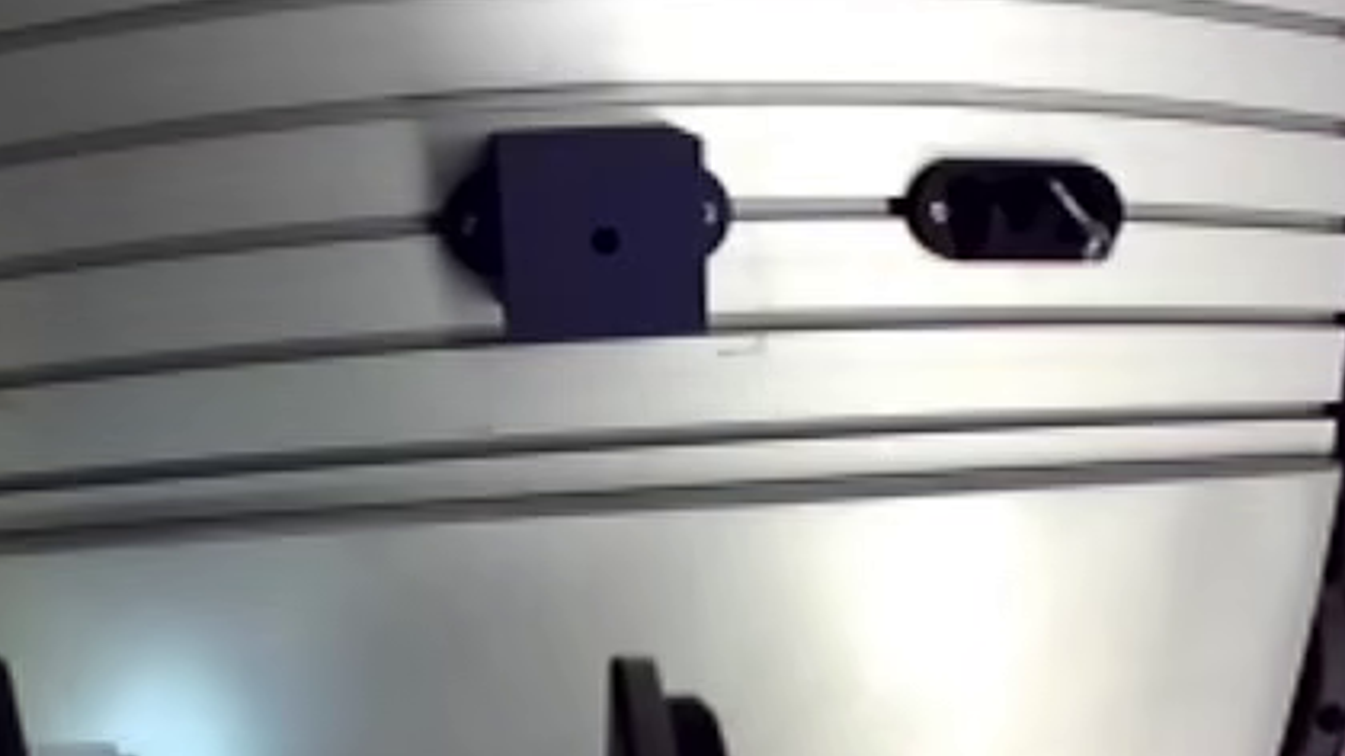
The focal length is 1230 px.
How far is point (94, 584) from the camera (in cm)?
54.2
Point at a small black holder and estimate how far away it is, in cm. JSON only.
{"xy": [587, 216], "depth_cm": 43.1}
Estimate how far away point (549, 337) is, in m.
0.447
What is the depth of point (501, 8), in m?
0.462
